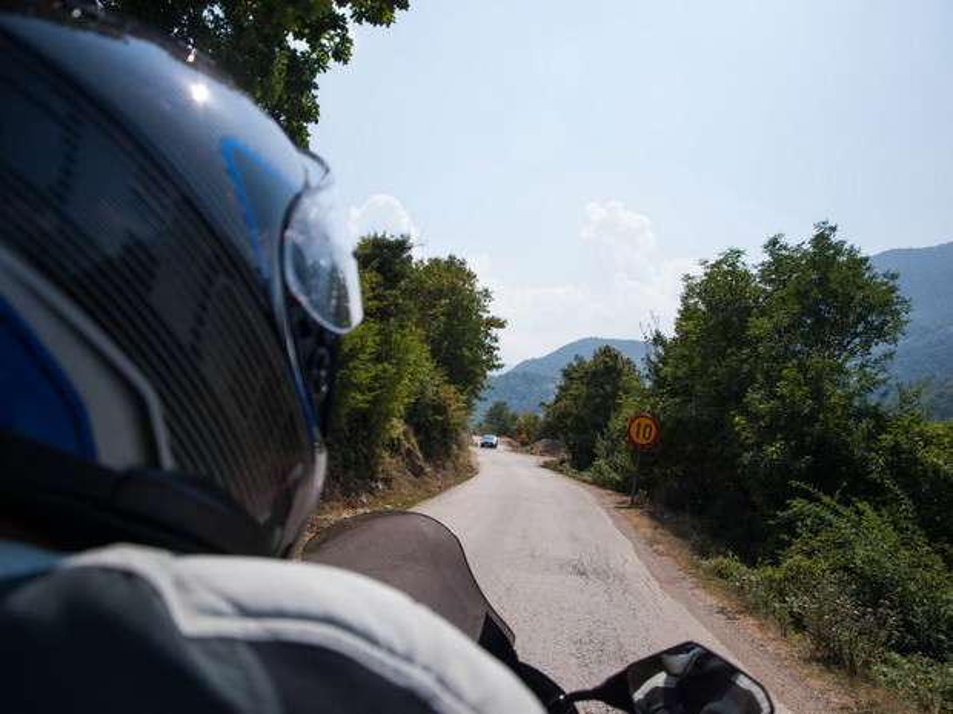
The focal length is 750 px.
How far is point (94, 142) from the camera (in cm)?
92.7
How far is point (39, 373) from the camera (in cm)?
90.0
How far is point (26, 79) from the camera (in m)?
0.925
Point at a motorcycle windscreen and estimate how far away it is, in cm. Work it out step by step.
Location: (412, 567)
Endpoints: (335, 524), (514, 636)
Apparent span = √((514 − 335)² + (636 − 524)²) = 211 px
Real span ≈ 33.0 cm
Depth = focal length × real span / apparent span = 750 × 33.0 / 211 = 117.3 cm
